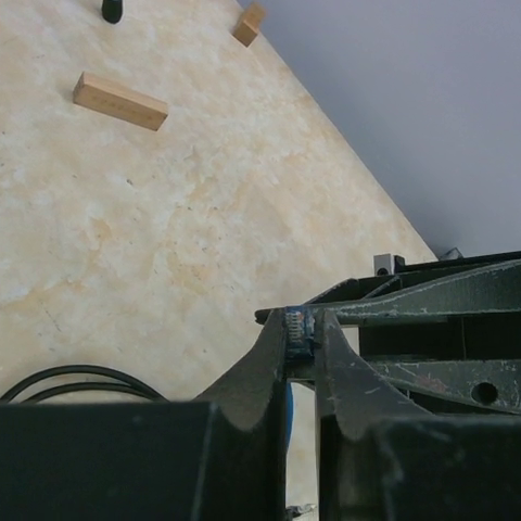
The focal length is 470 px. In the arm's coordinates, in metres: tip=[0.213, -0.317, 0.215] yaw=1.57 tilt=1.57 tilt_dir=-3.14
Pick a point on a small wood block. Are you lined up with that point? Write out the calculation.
Small wood block: pixel (99, 92)
Going straight down, the gripper lands at: (87, 467)
Offset right in the image ≈ -0.083 m (measured in the arm's xy plane; from this camera angle, the point appears right of the landing spot)
Offset up in the image ≈ 0.272 m
Image right, in the arm's axes = (cos(yaw), sin(yaw)) = (cos(1.57), sin(1.57)) = (0.001, 1.000)
Image up, in the arm's axes = (-sin(yaw), cos(yaw)) = (-1.000, 0.001)
Move = offset right * image right + offset up * image up = -0.083 * (0.001, 1.000) + 0.272 * (-1.000, 0.001) = (-0.272, -0.083) m
Target = tip + move = (0.213, -0.317) + (-0.272, -0.083) = (-0.059, -0.400) m
Distance to move = sqrt((-0.272)^2 + (-0.083)^2) = 0.284 m
Lined up (within 0.02 m)? 0.284 >= 0.02, so no
